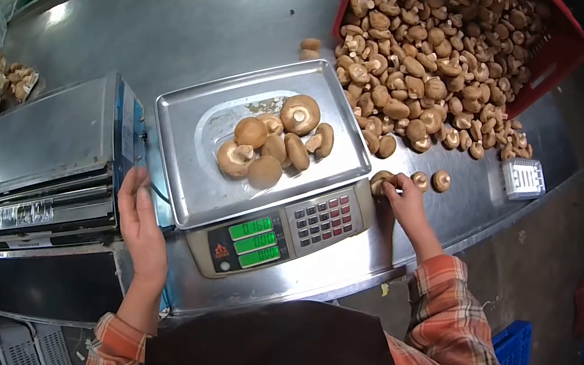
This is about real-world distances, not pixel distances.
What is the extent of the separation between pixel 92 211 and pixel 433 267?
1.714 feet

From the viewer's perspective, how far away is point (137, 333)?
26.1 cm

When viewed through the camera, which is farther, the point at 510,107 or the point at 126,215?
the point at 510,107

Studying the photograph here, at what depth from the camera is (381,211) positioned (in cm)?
56.0

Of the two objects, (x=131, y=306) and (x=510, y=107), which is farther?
(x=510, y=107)

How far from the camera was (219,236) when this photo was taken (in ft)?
1.475

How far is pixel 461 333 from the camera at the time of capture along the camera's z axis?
0.851 feet

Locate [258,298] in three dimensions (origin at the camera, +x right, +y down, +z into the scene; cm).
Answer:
(-6.2, 22.1, 49.7)

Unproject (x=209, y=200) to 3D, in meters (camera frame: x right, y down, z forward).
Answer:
(-0.128, 0.029, 0.418)

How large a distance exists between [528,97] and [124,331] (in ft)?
3.260

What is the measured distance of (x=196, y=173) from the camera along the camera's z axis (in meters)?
0.427

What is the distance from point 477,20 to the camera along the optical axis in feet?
1.667

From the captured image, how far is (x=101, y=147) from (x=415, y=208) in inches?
20.90

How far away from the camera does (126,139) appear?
1.337 feet

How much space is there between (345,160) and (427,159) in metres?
0.264

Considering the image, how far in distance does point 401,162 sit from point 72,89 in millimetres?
683

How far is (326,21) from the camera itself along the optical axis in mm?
703

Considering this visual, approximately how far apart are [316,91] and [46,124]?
0.504 meters

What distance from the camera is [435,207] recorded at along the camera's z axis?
1.896 feet

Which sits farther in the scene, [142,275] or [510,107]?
[510,107]

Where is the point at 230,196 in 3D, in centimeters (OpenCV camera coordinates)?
(-9.4, 2.2, 42.0)
